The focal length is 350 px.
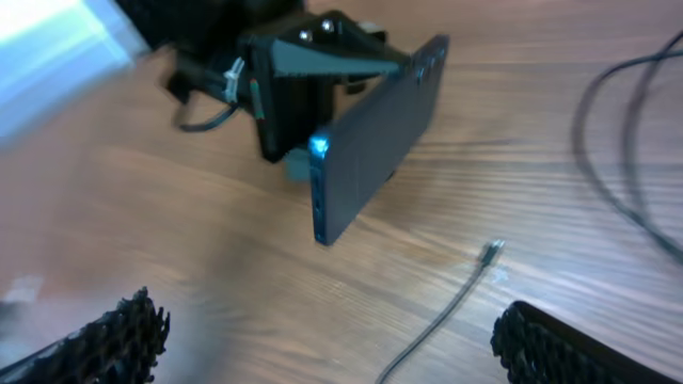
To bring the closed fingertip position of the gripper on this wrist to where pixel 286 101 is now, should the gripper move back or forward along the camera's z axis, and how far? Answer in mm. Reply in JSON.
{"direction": "forward", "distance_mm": 142}

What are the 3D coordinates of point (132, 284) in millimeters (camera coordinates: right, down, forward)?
(-341, 156, 570)

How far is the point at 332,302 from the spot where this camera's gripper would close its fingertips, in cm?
31.4

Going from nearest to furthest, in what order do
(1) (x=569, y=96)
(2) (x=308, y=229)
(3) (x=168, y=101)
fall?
(1) (x=569, y=96) < (2) (x=308, y=229) < (3) (x=168, y=101)

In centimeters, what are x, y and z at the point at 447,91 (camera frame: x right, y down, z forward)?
(13.2, -12.0, 41.7)

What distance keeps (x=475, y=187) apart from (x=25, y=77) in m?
0.366

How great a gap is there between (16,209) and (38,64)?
968 mm

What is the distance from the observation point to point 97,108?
86.3 centimetres

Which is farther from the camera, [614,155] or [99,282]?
[99,282]

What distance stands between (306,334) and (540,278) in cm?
25.0

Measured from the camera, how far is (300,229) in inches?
17.65

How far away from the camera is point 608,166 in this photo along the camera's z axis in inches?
12.35

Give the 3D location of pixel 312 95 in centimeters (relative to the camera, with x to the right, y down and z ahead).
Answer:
(-2.0, -7.2, 26.1)

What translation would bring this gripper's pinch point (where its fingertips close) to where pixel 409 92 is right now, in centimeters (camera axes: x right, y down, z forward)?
(4.5, -9.7, 12.5)

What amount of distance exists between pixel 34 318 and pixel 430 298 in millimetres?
778

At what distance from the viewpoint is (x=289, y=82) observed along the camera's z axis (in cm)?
23.2

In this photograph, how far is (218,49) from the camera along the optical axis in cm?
26.3

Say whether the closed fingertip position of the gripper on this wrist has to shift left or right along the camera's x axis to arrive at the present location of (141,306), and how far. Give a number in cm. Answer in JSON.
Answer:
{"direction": "left", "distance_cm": 4.8}

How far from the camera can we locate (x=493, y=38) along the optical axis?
0.412m

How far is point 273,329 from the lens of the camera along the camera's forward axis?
1.376 feet

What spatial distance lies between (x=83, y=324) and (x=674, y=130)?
84.4cm

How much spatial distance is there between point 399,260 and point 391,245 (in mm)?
19

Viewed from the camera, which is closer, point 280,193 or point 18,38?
point 18,38

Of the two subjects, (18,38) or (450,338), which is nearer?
(18,38)

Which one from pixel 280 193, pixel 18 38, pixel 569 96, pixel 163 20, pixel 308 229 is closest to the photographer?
pixel 18 38

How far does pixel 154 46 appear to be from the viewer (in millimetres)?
228

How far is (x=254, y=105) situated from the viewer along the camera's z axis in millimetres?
239
